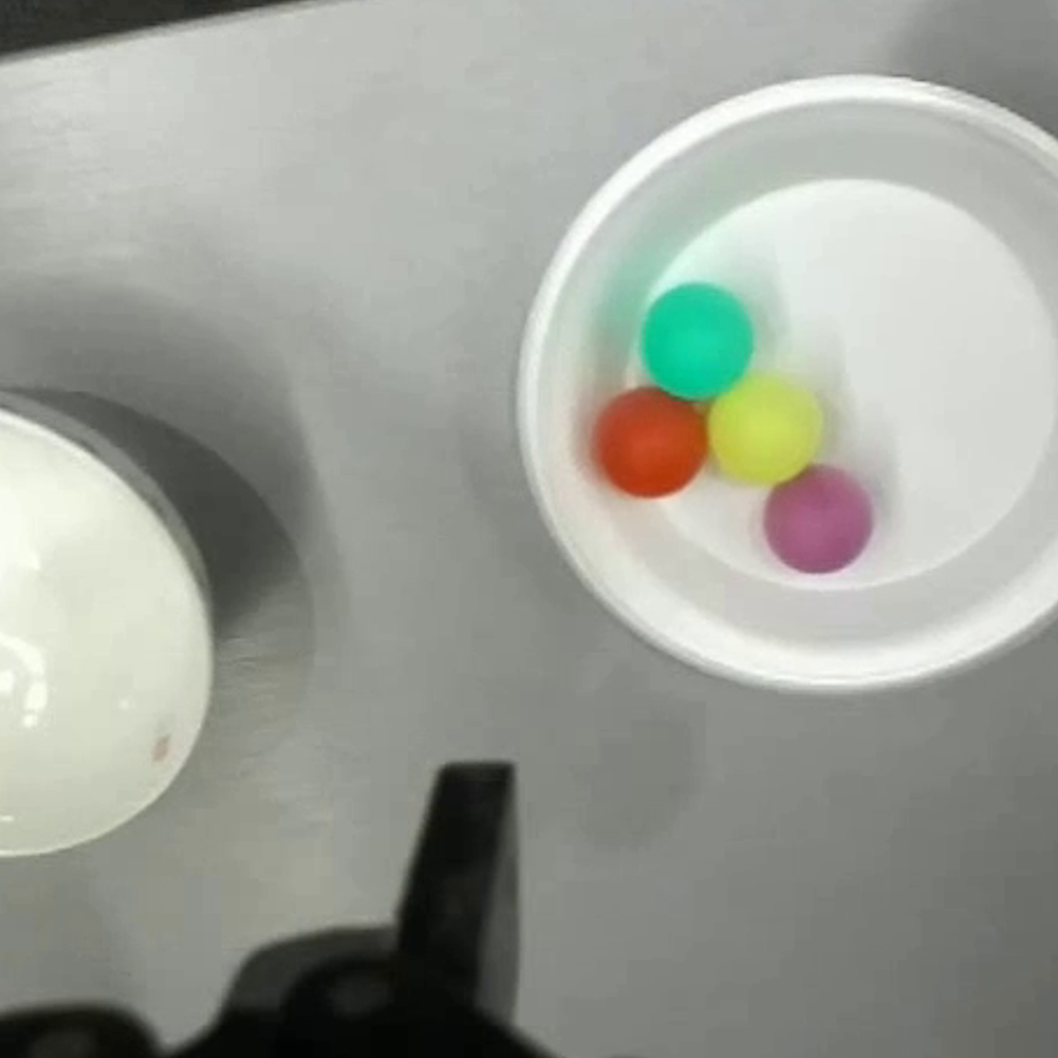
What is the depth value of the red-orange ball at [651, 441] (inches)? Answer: About 22.9 in.
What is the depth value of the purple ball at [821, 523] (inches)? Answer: About 23.4 in.
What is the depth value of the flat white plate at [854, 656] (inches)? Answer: About 24.9 in.
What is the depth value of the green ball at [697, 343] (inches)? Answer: About 22.3 in.
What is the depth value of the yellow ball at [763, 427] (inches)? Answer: About 22.9 in.
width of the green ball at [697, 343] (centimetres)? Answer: About 3.8 cm.
